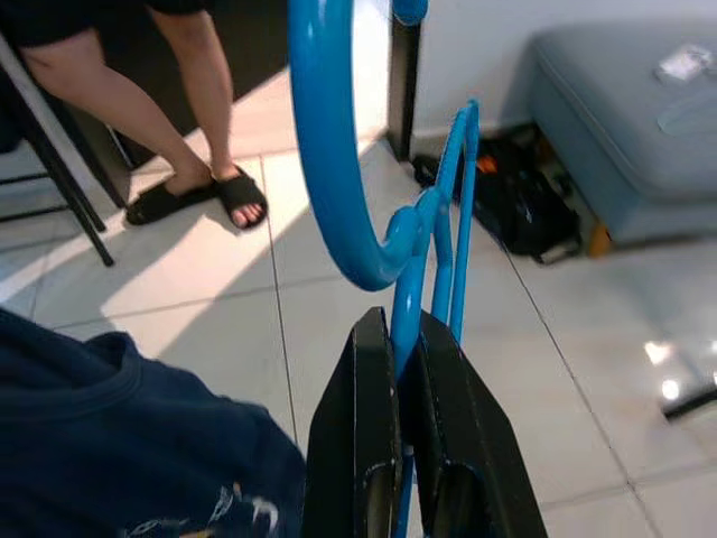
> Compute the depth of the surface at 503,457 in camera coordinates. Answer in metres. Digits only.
0.067
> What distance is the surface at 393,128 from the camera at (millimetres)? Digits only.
1316
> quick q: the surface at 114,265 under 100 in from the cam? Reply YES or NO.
YES
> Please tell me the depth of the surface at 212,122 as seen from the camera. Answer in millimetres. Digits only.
1078
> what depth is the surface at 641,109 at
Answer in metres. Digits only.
0.898
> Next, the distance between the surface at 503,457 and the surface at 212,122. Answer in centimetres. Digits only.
113.6
